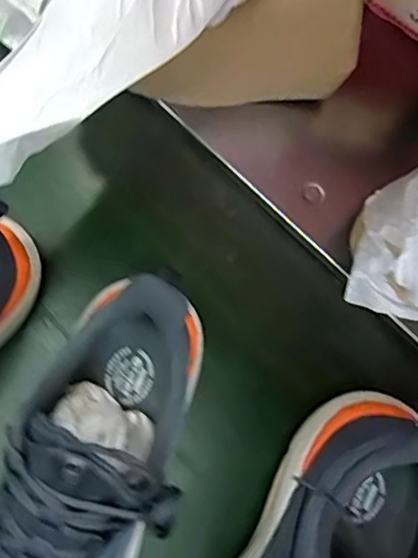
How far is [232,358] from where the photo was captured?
494 mm

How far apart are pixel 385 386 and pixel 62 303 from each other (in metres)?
0.270

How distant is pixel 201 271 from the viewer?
500 millimetres

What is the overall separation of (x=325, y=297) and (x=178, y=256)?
0.128 m

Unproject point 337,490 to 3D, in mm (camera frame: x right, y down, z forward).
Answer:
(76, 130, 374)

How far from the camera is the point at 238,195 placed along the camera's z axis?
50.1 centimetres

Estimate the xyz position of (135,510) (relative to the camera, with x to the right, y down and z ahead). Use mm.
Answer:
(-46, 134, 334)

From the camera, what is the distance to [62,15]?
10.79 inches

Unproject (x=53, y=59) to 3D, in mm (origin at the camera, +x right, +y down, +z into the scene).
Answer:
(-77, -108, 263)

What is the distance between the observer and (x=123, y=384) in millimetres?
434

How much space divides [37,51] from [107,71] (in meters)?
0.036

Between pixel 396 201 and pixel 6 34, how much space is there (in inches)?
14.35

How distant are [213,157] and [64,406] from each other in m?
0.253

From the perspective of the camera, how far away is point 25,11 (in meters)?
0.466

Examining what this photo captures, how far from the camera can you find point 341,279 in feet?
1.620

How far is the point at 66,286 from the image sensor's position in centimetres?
49.0

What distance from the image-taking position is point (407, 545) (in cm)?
41.6

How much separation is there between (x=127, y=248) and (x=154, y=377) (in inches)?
4.86
